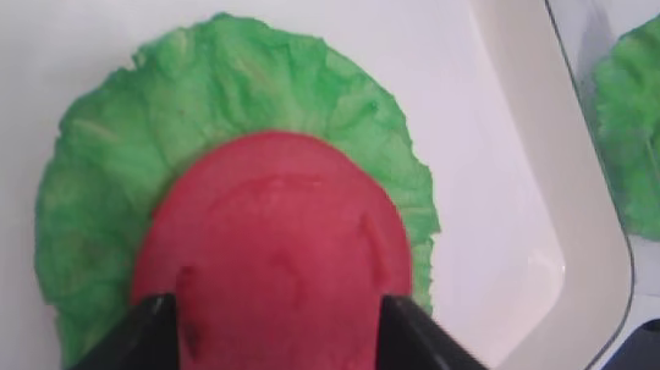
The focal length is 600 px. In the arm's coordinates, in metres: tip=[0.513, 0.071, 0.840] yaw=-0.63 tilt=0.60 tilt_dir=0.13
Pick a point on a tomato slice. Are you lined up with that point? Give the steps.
Tomato slice: at (274, 268)
Going straight down, the gripper lands at: (257, 309)
Error right in the image: about 0.004 m
Error up in the image: about 0.009 m
Image right, in the arm's axes = (cos(yaw), sin(yaw)) = (cos(-0.63), sin(-0.63)) = (0.808, -0.589)
Image up, in the arm's axes = (-sin(yaw), cos(yaw)) = (0.589, 0.808)
Move = error right * image right + error up * image up = 0.004 * (0.808, -0.589) + 0.009 * (0.589, 0.808) = (0.009, 0.005) m
Target = tip + move = (0.513, 0.071) + (0.009, 0.005) = (0.522, 0.076) m
Distance to move = sqrt(0.009^2 + 0.005^2) = 0.010 m
Lined up (within 0.02 m)? 0.010 < 0.02, so yes
